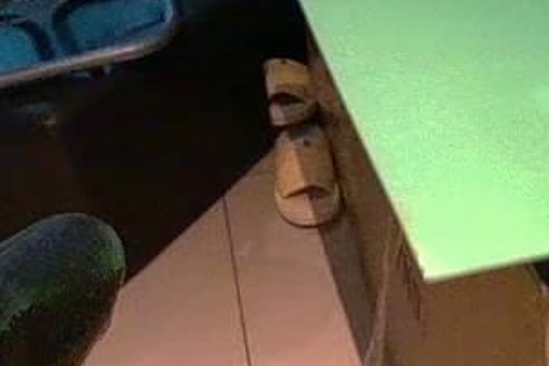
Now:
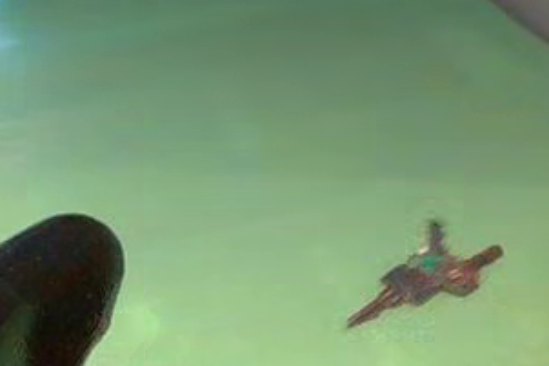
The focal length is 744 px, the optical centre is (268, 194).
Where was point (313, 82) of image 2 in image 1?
out of view
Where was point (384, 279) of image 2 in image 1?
out of view
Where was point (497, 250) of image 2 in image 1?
out of view
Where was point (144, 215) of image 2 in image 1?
[522, 23]
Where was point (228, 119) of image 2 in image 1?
out of view
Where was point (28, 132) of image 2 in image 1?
out of view
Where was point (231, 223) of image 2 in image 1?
out of view
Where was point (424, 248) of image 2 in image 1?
out of view
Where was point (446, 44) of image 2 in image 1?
out of view
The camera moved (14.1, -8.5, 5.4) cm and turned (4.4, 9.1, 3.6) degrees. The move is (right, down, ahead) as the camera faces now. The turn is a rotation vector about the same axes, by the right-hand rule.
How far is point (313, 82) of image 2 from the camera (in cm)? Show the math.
Same point in image 1: out of view, so can't triangulate
Depth by eye ≈ 51.1 cm
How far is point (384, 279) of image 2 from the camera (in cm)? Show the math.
Same point in image 1: out of view, so can't triangulate
Depth by eye ≈ 36.5 cm
